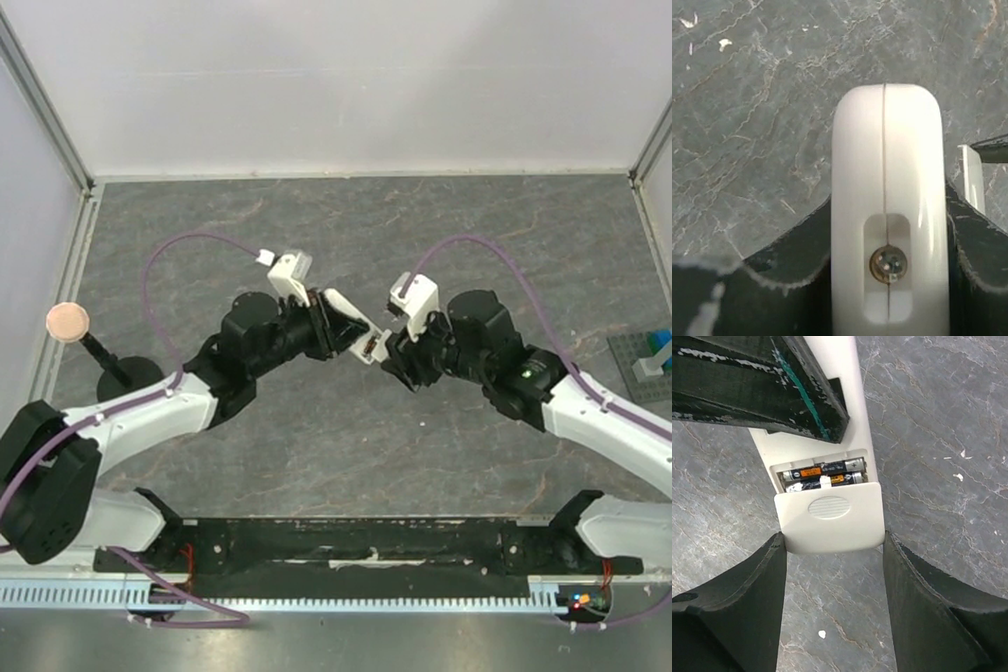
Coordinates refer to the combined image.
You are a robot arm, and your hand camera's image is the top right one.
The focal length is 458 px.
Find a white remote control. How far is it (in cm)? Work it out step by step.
Position in the image: (888, 172)
Edge pixels: (830, 230), (946, 227)
Apparent size = √((946 − 830)² + (230 − 227)²) = 116 px
Actual size ≈ 1.6 cm
Depth = focal length × actual size / apparent size = 458 × 1.6 / 116 = 6.3 cm
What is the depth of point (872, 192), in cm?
6.2
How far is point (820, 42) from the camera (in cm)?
35.2
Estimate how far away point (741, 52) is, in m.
0.307
